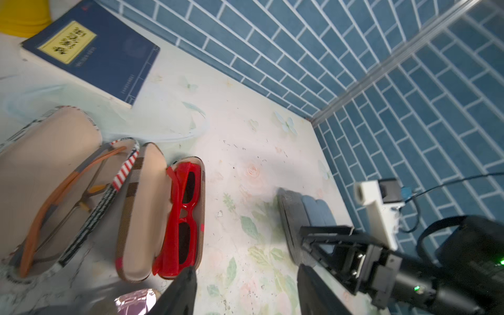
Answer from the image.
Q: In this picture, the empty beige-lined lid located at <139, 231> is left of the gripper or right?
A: left
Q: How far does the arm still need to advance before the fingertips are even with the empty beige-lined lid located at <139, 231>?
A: roughly 84 mm
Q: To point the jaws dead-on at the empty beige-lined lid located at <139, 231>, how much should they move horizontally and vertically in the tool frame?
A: 120 mm left, then 60 mm down
